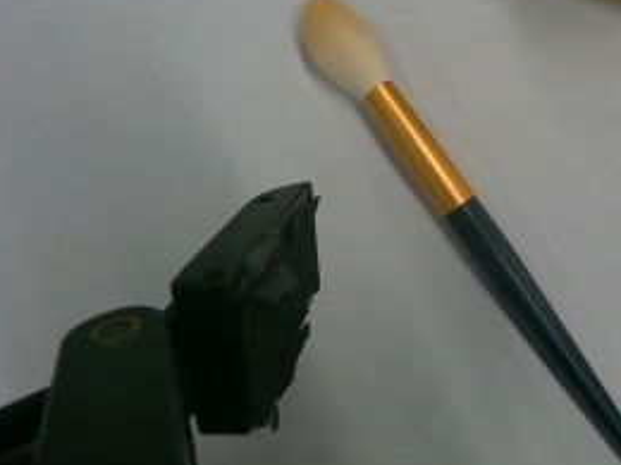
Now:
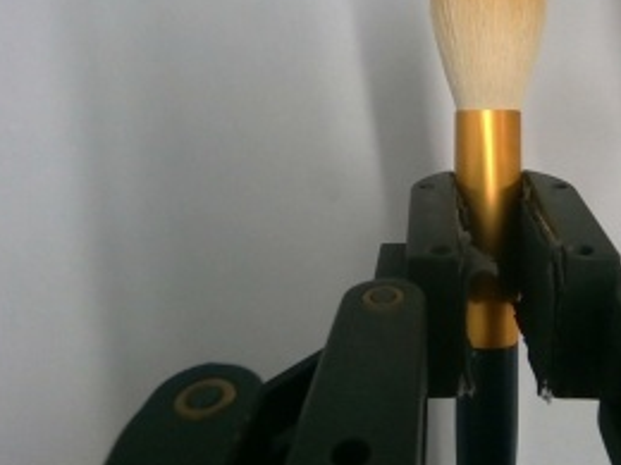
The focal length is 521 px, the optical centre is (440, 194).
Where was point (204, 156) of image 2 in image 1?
[150, 149]
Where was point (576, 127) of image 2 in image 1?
[466, 48]
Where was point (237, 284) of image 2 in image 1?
hidden
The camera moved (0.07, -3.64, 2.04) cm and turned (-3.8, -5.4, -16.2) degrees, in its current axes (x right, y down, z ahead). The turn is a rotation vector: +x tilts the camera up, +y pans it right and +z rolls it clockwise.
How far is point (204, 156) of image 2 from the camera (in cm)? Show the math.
Match in image 1: (150, 149)
Lens distortion: small
Without the rotation = (150, 149) rotated by (3.8, 5.4, 16.2) degrees = (235, 47)
Parallax in y = 47 - 156 = -109 px
Pixels from centre = 47 - 194 = -147 px
Depth = (focal length × move down - pixels from centre × move ahead) / parallax = (521 × (-3.64) - (-147) × 2.04) / (-109) = (-1896.44 - (-299.88)) / (-109) = -1596.56 / (-109) = 14.6 cm
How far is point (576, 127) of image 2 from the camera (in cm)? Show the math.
Match in image 1: (466, 48)
Lens distortion: small
Without the rotation = (466, 48) rotated by (3.8, 5.4, 16.2) degrees = (562, 29)
Parallax in y = 29 - 127 = -98 px
Pixels from centre = 29 - 194 = -165 px
Depth = (focal length × move down - pixels from centre × move ahead) / parallax = (521 × (-3.64) - (-165) × 2.04) / (-98) = (-1896.44 - (-336.6)) / (-98) = -1559.84 / (-98) = 15.9 cm
